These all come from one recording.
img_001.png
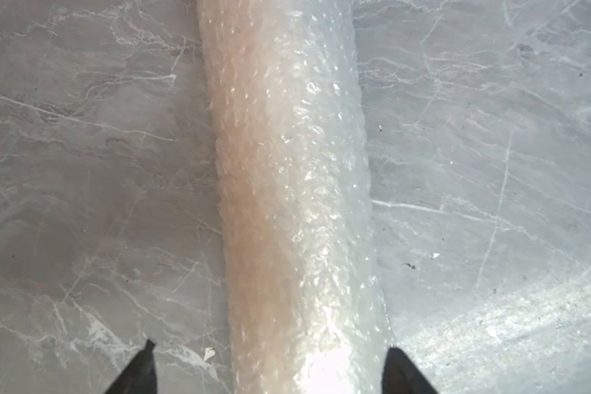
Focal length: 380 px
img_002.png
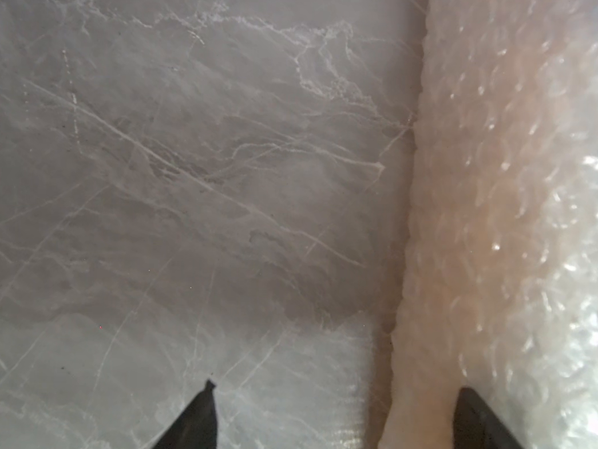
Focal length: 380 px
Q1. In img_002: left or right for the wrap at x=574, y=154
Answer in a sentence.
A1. Relative to my fingers, the wrap at x=574, y=154 is on my right.

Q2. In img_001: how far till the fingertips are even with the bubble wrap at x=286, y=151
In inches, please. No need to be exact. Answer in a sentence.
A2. The along-axis distance from the fingertips to the bubble wrap at x=286, y=151 works out to 3 inches.

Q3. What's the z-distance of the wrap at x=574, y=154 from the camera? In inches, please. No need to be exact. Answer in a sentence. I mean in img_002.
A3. The camera is separated from the wrap at x=574, y=154 by 4 inches.

